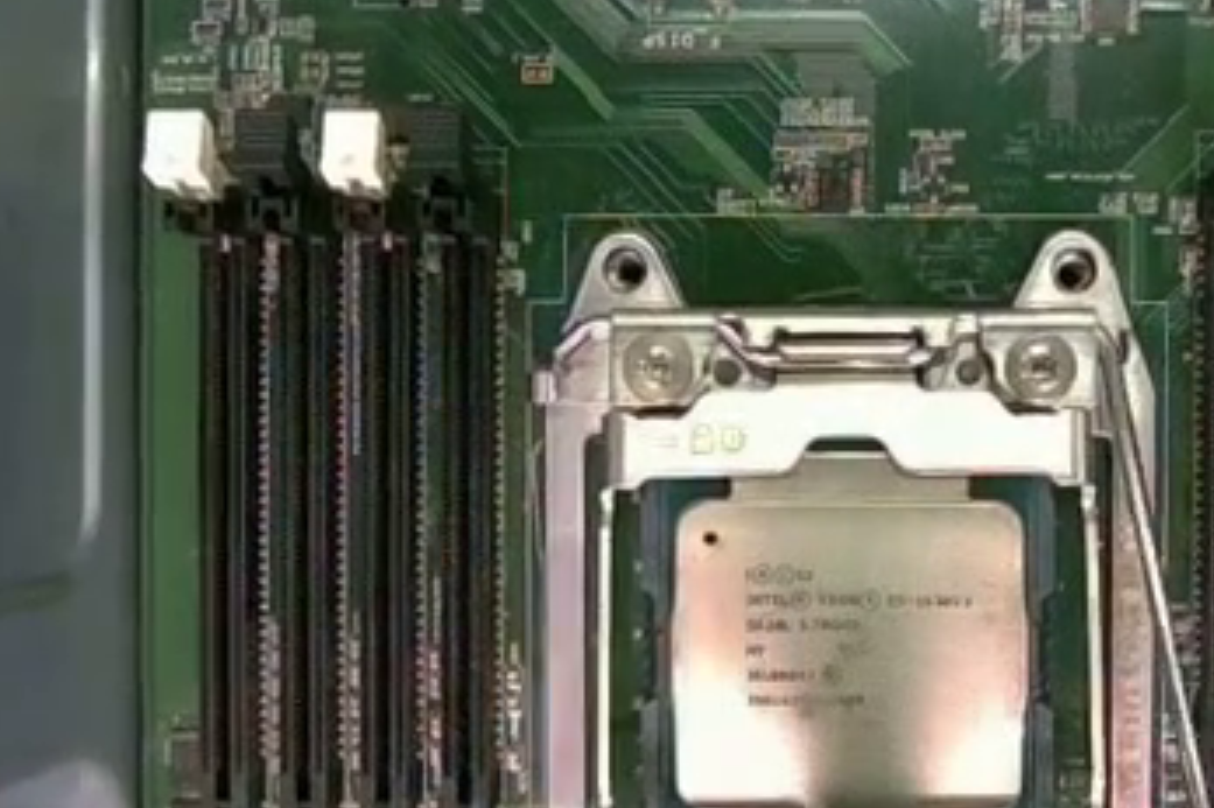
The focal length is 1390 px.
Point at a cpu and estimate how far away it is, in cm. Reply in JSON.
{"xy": [848, 655], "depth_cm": 16.8}
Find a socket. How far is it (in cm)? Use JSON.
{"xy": [582, 610], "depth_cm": 17.6}
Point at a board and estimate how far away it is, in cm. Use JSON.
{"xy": [736, 89], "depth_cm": 17.7}
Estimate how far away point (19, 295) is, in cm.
15.8
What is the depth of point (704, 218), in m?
0.177
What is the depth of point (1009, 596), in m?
0.169
